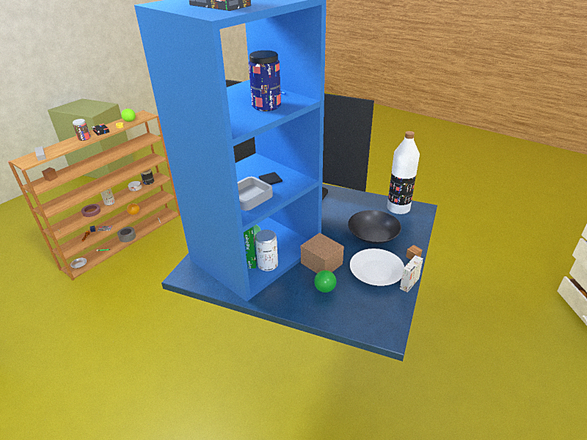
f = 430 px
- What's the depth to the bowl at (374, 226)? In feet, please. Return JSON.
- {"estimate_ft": 5.1}
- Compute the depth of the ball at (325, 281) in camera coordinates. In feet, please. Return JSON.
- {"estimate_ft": 4.1}
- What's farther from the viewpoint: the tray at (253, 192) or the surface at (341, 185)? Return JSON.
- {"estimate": "surface at (341, 185)"}
